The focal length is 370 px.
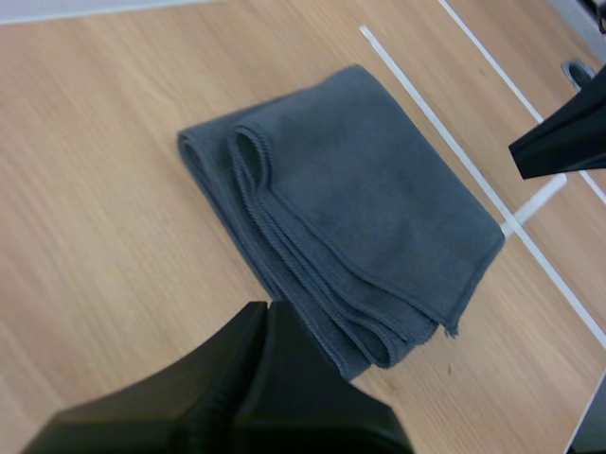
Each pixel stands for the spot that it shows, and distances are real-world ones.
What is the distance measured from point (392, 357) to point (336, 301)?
47mm

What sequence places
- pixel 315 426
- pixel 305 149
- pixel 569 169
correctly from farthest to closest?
pixel 305 149, pixel 569 169, pixel 315 426

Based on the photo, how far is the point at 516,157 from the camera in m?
0.23

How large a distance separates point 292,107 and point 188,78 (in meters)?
0.08

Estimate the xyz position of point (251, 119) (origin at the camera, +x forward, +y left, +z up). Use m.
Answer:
(0.238, 0.037, 0.068)

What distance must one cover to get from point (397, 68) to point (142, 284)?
0.32 m

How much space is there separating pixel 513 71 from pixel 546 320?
1.087ft

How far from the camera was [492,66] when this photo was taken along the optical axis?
462 mm

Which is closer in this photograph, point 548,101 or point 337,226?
point 337,226

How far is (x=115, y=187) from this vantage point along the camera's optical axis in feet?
0.72

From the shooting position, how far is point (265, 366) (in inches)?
3.04

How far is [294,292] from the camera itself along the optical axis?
8.87 inches

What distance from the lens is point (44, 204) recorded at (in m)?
0.20

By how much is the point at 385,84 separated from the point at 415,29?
118 mm

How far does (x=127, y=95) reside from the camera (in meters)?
0.25

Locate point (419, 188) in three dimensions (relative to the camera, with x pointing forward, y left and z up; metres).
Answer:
(0.295, -0.089, 0.029)

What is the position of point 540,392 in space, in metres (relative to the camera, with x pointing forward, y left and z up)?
(0.282, -0.179, -0.131)

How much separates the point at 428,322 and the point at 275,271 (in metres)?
0.11

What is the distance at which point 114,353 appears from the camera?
0.609ft

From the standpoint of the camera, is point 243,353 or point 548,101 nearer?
point 243,353

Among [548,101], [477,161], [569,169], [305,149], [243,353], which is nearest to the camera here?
[243,353]

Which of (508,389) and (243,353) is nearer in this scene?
(243,353)

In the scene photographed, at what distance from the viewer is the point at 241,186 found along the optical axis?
0.762ft
